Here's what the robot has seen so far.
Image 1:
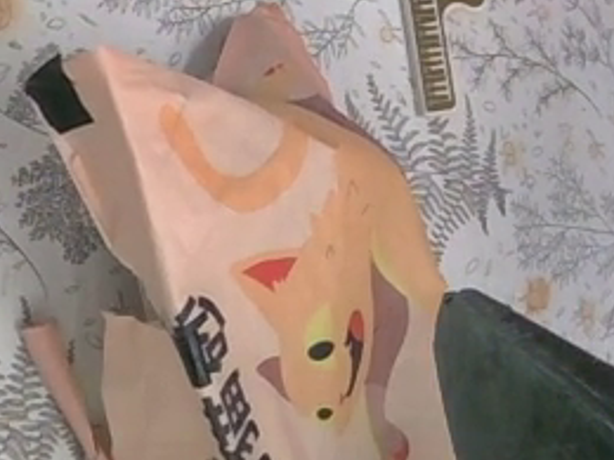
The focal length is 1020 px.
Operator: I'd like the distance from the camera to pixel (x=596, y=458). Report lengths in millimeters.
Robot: It's 101mm away.
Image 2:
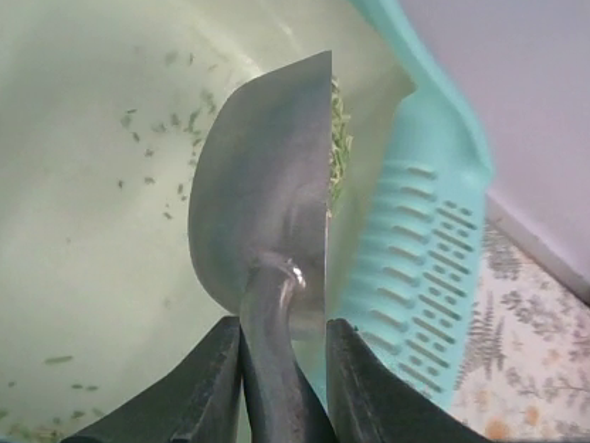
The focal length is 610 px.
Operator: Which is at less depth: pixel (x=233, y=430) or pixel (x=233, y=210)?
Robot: Looks like pixel (x=233, y=430).
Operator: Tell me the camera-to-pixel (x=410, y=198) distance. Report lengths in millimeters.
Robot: Depth: 356mm.
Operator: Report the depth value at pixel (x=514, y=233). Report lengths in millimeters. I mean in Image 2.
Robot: Roughly 579mm from the viewpoint.
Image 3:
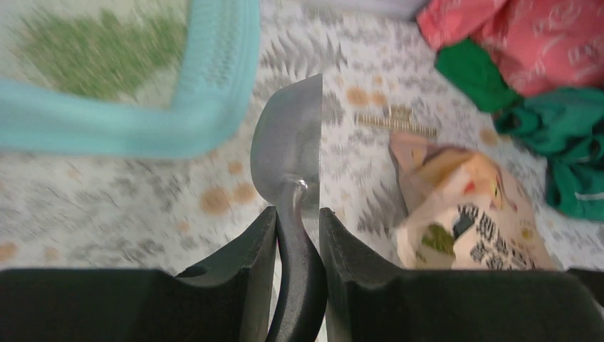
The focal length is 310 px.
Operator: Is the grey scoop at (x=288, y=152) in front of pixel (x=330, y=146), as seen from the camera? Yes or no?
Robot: Yes.
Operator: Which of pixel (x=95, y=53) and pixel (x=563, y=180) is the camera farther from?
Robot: Pixel (x=563, y=180) lies farther out.
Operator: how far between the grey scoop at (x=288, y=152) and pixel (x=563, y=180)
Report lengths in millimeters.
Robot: It comes to 620mm.
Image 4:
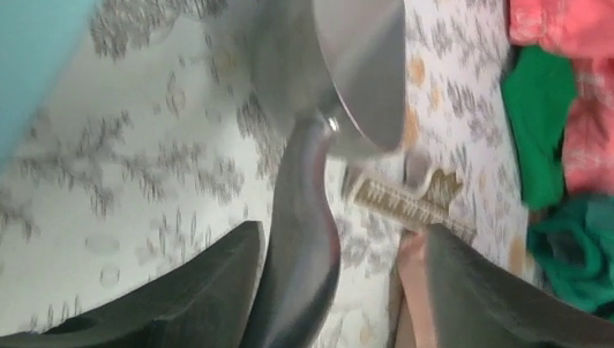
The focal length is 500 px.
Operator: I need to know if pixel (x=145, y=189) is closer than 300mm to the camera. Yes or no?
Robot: Yes.
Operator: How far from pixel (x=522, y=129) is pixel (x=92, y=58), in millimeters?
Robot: Estimated: 358mm.
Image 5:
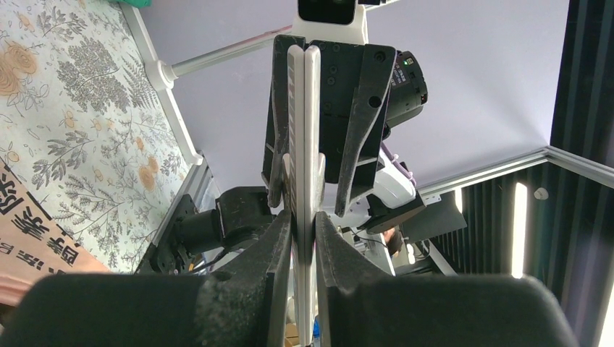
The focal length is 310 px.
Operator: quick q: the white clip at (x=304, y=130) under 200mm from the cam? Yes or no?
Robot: Yes.
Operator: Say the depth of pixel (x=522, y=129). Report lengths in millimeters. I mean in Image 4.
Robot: 416mm, roughly.
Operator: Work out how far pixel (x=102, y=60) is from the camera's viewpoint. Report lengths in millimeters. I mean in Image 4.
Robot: Maybe 169mm.
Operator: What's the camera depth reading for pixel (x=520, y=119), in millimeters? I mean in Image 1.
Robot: Looks like 601mm.
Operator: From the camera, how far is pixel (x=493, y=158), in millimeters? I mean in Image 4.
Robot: 402mm.
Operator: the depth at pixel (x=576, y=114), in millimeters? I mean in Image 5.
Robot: 2101mm, roughly.
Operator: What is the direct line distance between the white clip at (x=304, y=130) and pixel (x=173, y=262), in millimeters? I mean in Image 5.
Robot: The distance is about 399mm.
